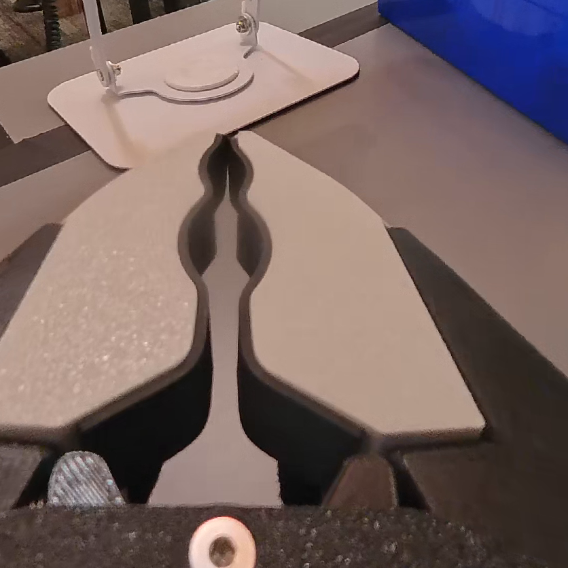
The spot at x=401, y=221 appears at a camera distance of 309 millimetres.
Taking depth into account, the spot at x=401, y=221 and the spot at x=222, y=374 are 133 millimetres apart.
The spot at x=251, y=305 appears at a camera distance of 82 millimetres.
Looking at the spot at x=9, y=201 and the spot at x=222, y=374, the one further back is the spot at x=9, y=201.
The camera sees the spot at x=290, y=453 at a depth of 78 millimetres.
The z-distance from the camera to the spot at x=5, y=264 is 83 millimetres.
